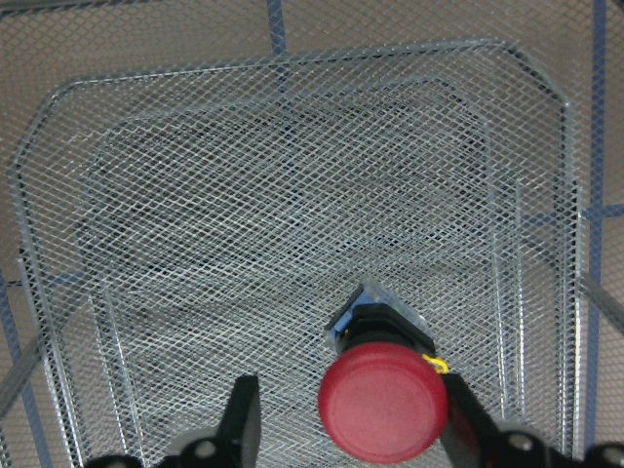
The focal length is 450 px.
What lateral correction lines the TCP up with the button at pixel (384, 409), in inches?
0.4 to the right
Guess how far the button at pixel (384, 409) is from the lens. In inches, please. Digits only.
5.3
